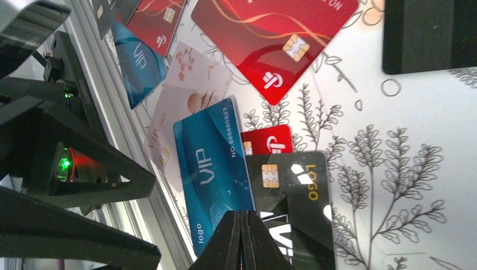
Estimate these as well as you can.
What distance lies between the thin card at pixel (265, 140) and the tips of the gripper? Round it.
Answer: I estimate 4 centimetres.
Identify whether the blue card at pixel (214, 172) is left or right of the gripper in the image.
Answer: Left, that's it.
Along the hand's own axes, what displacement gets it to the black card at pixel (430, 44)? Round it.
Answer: It's 6 centimetres to the right, 7 centimetres up and 1 centimetre forward.
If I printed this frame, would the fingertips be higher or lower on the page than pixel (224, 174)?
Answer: In the frame, the fingertips appear lower than pixel (224, 174).
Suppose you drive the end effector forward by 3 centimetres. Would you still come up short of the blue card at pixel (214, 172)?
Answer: yes
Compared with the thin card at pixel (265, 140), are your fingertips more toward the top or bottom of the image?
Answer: The fingertips are nearer the bottom of the image than the thin card at pixel (265, 140).
